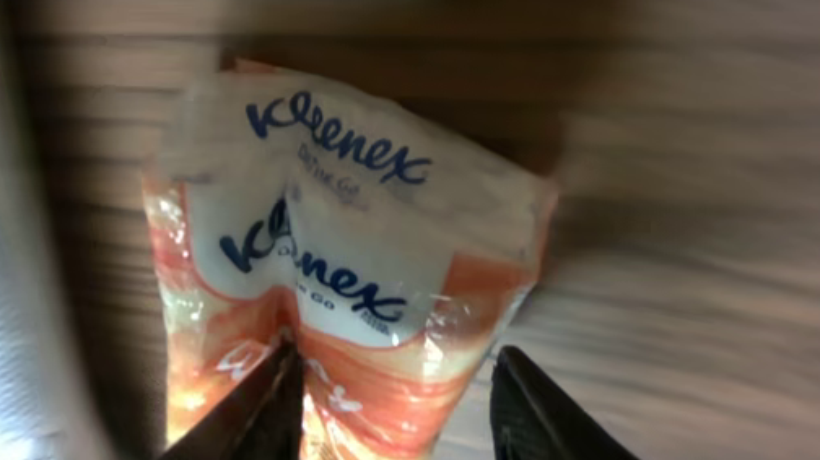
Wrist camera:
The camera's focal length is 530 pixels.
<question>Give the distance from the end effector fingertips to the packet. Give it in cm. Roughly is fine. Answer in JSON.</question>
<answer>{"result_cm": 4}</answer>
